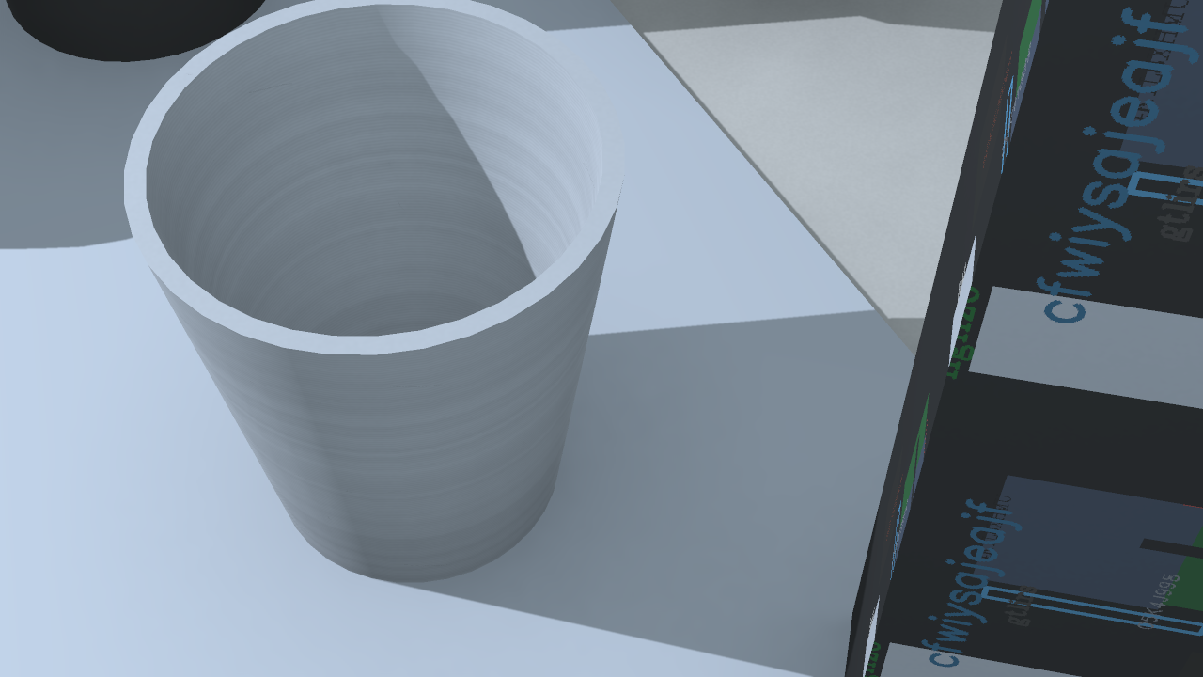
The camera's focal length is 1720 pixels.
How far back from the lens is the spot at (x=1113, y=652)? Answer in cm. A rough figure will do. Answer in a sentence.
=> The spot at (x=1113, y=652) sits 21 cm from the camera.
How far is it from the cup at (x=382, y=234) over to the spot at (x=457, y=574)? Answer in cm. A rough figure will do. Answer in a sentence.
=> The segment joining the cup at (x=382, y=234) and the spot at (x=457, y=574) has a length of 6 cm.
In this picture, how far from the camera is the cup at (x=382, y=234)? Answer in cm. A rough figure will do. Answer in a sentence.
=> From where the picture was taken, the cup at (x=382, y=234) is about 29 cm away.
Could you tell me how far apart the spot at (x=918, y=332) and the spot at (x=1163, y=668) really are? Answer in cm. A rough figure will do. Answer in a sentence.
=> distance from the spot at (x=918, y=332) to the spot at (x=1163, y=668) is roughly 12 cm
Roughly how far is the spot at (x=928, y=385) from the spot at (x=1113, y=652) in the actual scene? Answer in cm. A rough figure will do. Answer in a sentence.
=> distance from the spot at (x=928, y=385) to the spot at (x=1113, y=652) is roughly 4 cm
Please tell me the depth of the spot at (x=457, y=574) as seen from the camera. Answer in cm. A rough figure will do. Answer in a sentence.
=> In this image, the depth of the spot at (x=457, y=574) is roughly 28 cm.
